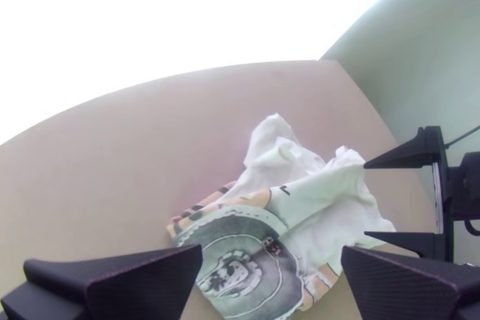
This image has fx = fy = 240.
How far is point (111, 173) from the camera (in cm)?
24.7
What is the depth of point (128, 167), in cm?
26.0
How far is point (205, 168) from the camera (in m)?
0.313
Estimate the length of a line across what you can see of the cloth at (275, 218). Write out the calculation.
True size ≈ 17.8 cm
Edge pixels: (238, 177), (333, 283)
Apparent size = √((333 − 238)² + (283 − 177)²) = 142 px
